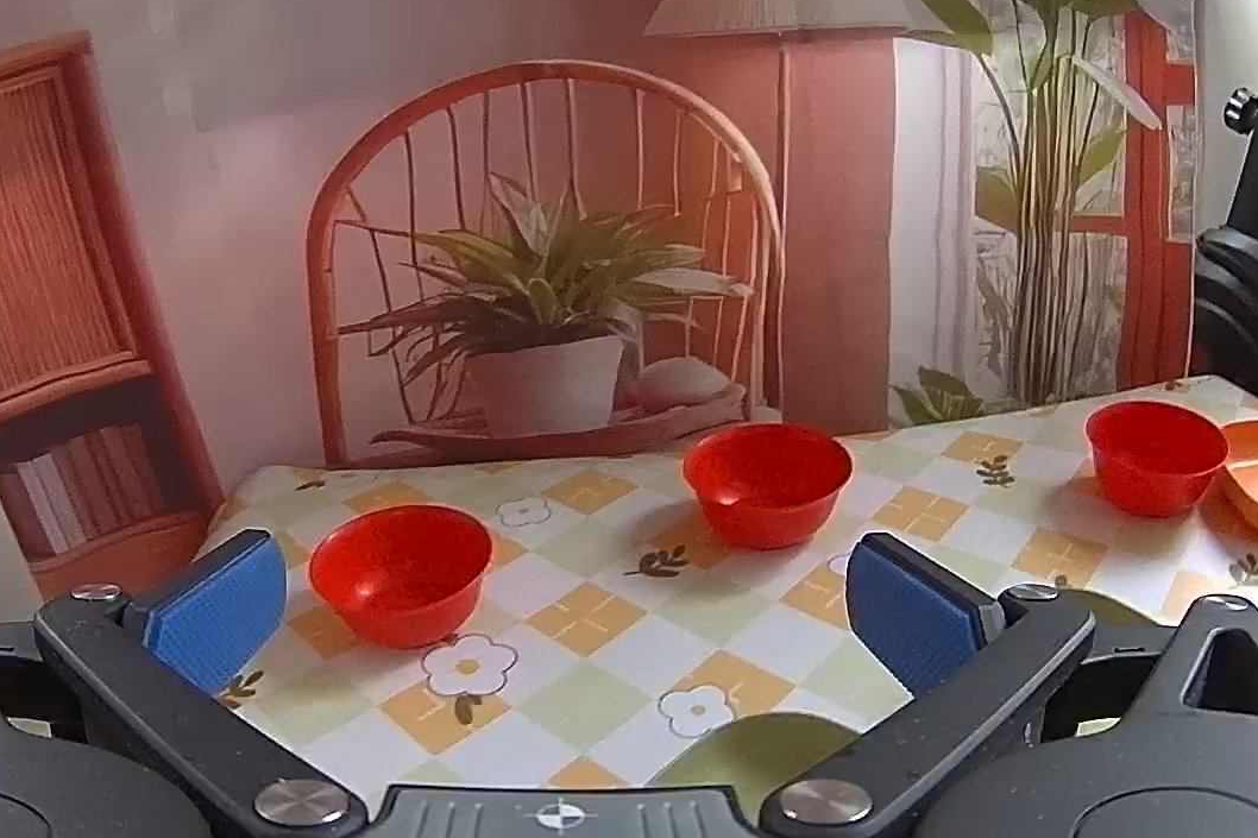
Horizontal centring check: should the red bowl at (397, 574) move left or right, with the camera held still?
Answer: right
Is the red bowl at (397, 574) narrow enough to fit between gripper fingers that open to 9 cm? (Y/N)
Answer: N
